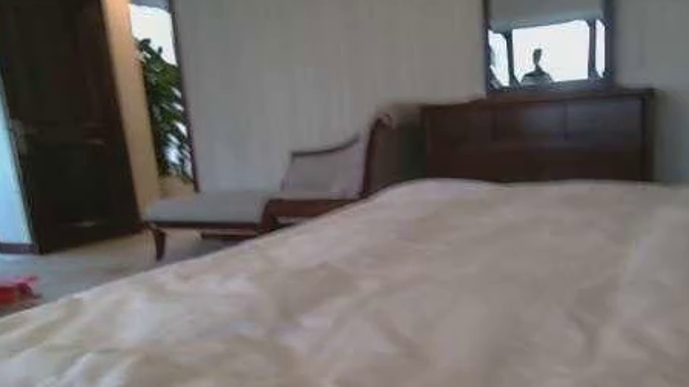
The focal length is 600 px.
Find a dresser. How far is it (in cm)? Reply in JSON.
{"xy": [591, 134], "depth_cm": 286.2}
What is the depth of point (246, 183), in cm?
440.4
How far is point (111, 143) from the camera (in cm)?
485.1
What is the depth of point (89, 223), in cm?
470.4
